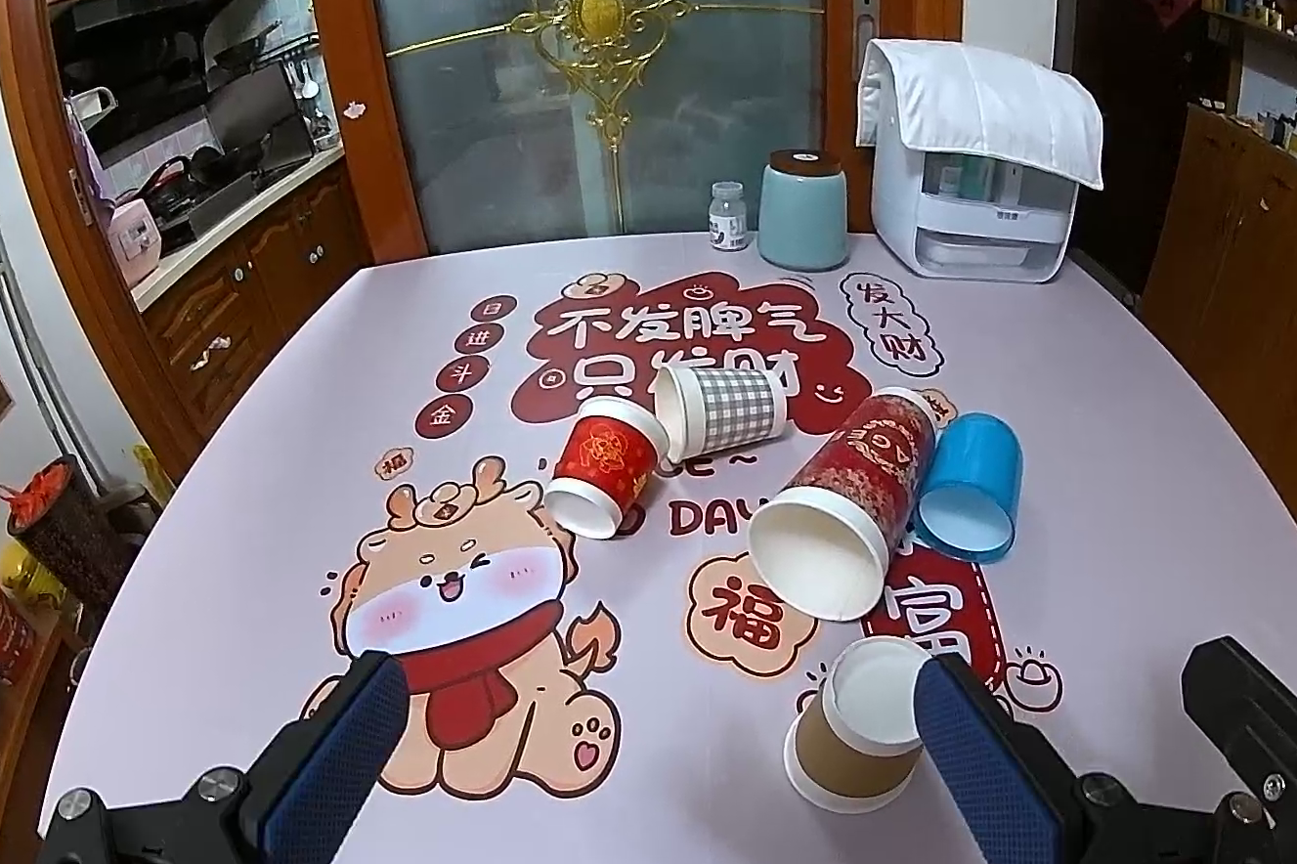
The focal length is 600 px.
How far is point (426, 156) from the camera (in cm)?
74.8
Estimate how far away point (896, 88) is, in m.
0.503
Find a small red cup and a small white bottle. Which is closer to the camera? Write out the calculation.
Small red cup: at (604, 466), depth ≈ 38.8 cm
Small white bottle: at (729, 217), depth ≈ 71.2 cm
Depths: 38.8 < 71.2
Closer to the camera: small red cup
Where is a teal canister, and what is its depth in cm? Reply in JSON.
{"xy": [802, 212], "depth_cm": 63.6}
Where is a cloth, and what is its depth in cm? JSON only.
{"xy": [985, 108], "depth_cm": 49.4}
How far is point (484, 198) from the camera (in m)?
0.805
